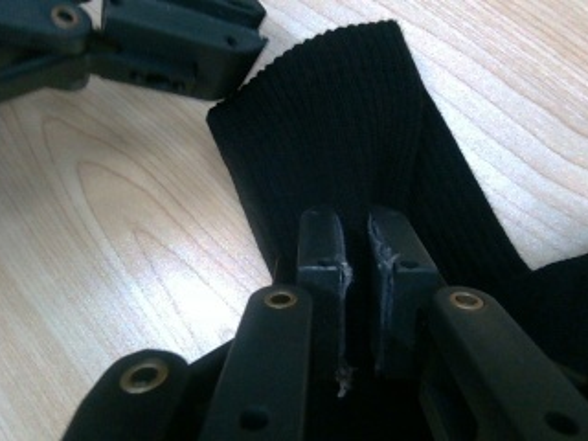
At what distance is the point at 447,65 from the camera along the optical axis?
140mm

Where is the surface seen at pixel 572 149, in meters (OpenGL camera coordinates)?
(0.090, 0.023, -0.124)

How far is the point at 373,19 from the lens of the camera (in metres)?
0.150

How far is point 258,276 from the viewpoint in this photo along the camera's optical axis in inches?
5.31

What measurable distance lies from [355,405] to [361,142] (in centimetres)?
6.6

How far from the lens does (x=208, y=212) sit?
0.144 metres

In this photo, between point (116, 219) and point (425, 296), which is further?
point (116, 219)

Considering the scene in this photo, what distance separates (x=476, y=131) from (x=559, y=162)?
2.7 centimetres

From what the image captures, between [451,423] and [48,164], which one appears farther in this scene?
[48,164]

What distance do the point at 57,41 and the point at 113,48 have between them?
0.014 metres

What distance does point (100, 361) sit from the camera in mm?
140

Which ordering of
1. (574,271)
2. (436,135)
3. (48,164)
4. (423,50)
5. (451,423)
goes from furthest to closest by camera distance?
1. (48,164)
2. (423,50)
3. (436,135)
4. (574,271)
5. (451,423)

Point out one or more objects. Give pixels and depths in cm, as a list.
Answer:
- black ribbed sock [335, 138]: 11.1 cm

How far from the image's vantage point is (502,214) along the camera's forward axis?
12.1cm

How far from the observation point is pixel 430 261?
0.077 m

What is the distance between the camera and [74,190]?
0.518ft

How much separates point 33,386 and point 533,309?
16.0 centimetres

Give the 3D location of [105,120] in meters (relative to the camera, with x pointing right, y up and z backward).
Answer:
(-0.075, 0.040, -0.163)
